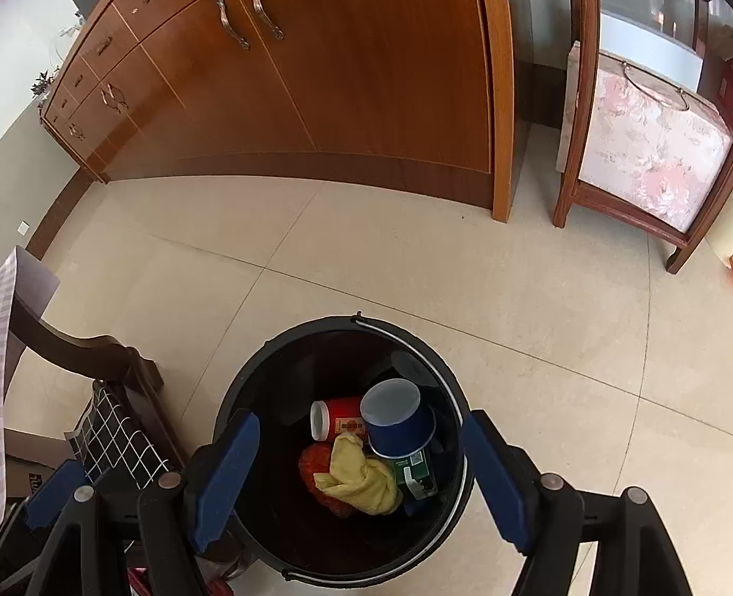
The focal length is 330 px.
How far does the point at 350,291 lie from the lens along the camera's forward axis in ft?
1.993

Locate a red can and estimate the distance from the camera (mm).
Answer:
(343, 417), 374 mm

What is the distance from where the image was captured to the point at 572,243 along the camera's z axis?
53.6 cm

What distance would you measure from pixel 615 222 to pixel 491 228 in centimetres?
29.1

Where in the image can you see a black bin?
(440, 539)

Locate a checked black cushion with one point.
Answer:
(117, 439)

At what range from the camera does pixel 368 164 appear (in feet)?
2.168

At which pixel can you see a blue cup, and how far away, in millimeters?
[393,424], 313 millimeters

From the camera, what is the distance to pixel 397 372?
1.177 feet

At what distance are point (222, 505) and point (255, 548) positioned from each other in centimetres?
22.3

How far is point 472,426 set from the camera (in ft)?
0.321

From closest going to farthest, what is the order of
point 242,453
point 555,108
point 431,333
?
1. point 242,453
2. point 431,333
3. point 555,108

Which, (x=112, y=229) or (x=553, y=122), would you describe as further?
(x=112, y=229)

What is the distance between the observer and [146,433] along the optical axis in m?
0.466

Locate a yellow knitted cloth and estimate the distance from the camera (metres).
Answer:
[361, 478], 0.307 metres

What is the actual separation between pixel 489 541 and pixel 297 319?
0.509 m

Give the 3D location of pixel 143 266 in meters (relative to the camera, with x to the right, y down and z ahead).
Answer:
(-0.717, -0.116, 0.874)

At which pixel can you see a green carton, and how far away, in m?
(416, 473), 0.306 m

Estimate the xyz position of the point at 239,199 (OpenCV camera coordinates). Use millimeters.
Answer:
(-364, -290, 863)

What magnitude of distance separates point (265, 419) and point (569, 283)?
0.529 metres

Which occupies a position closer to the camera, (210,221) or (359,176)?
(359,176)

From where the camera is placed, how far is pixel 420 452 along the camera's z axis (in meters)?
0.326

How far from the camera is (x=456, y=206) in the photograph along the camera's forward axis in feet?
2.109
